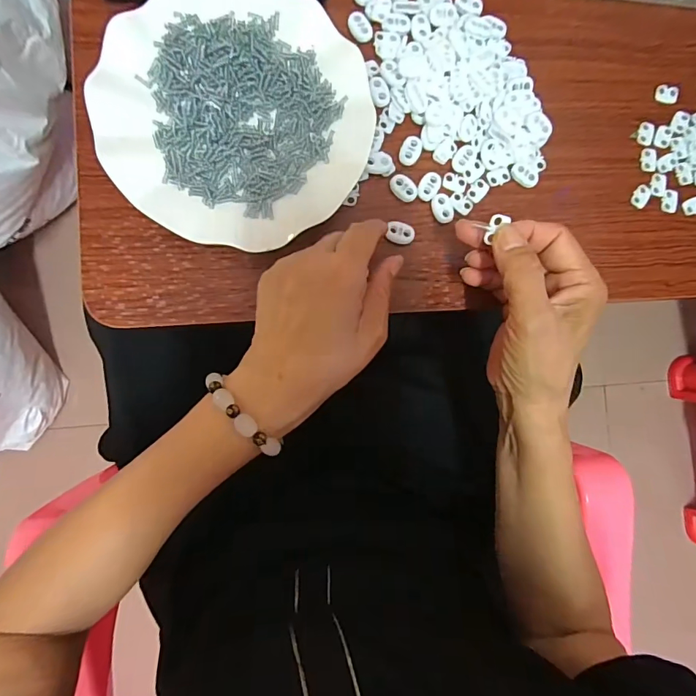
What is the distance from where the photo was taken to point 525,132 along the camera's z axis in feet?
1.093

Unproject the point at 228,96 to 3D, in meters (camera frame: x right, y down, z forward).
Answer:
(-0.085, -0.178, 0.306)

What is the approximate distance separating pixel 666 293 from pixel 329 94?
31.0 cm

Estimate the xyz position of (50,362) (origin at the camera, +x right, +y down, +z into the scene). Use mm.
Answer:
(-510, 24, 741)

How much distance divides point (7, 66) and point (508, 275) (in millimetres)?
629

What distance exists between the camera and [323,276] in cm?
23.7

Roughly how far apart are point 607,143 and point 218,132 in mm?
308

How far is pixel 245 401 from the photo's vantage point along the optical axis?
0.248 m

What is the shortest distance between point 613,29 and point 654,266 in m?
0.201

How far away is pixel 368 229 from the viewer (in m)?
0.271

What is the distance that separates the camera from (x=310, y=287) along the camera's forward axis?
238mm

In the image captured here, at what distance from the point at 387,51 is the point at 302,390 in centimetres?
27.0

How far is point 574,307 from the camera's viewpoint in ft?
0.848

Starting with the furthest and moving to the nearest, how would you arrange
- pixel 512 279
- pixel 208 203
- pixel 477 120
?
pixel 477 120, pixel 208 203, pixel 512 279

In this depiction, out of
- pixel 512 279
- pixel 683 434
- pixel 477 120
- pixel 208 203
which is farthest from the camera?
pixel 683 434

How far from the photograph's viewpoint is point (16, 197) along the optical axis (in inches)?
23.29

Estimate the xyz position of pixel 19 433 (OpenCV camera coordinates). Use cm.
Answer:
(-52.3, 13.6, 68.8)

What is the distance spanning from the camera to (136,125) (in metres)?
0.294

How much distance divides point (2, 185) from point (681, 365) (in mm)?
1235

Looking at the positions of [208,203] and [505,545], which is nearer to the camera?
[208,203]

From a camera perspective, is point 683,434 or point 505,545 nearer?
point 505,545

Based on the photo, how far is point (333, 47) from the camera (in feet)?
1.014

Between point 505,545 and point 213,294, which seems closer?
point 213,294
